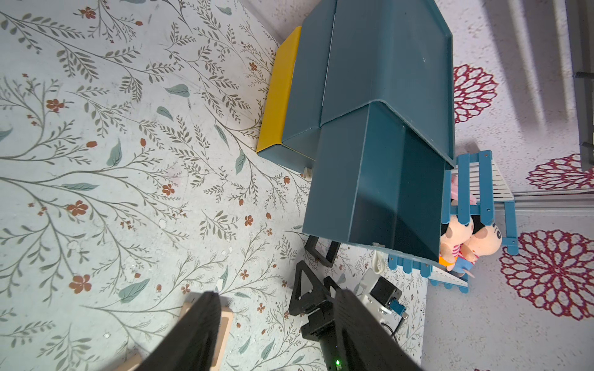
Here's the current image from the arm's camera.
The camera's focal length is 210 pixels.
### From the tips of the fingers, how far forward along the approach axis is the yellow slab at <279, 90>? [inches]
About 11.7 inches

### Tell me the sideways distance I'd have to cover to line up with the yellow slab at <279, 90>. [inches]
Left: 0.2 inches

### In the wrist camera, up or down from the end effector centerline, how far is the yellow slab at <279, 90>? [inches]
Up: 2.5 inches

